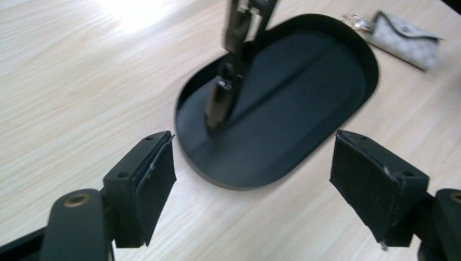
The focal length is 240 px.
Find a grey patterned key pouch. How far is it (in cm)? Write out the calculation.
Pixel: (393, 35)
Opposite edges: (352, 14), (436, 56)
Apparent size = sqrt((436 - 352)^2 + (56 - 14)^2) = 94 px
Real size: about 14.0 cm
Depth = focal length * real size / apparent size = 240 * 14.0 / 94 = 35.7 cm
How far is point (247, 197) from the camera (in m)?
0.255
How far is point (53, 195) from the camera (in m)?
0.229
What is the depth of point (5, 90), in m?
0.260
